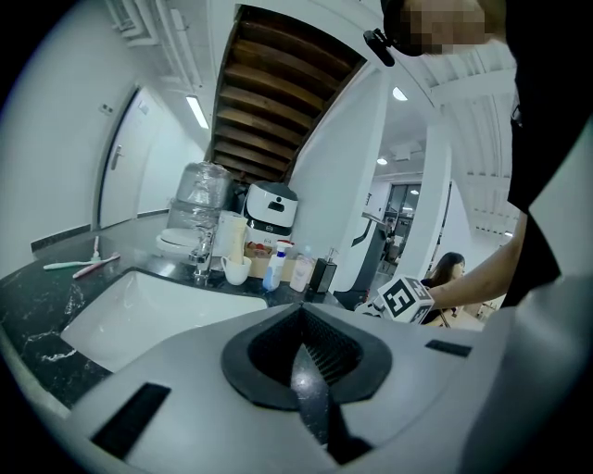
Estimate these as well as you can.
(1) Tell me how much more distant point column 376, row 234 is than point column 355, row 155.
Options: 0.40 m | 0.22 m
Solution: 0.40 m
(2) From where this photo was taken, how far away is point column 321, row 248?
Options: 1.08 m | 0.67 m | 0.42 m
Solution: 1.08 m
(3) Between point column 397, row 164 and point column 283, row 132, which is further from where the shot was taken?
Options: point column 397, row 164 | point column 283, row 132
Solution: point column 397, row 164
(4) How far into the scene is point column 325, row 187, counting from the camera?
Options: 1.24 m | 0.62 m | 2.49 m | 4.99 m
Solution: 1.24 m
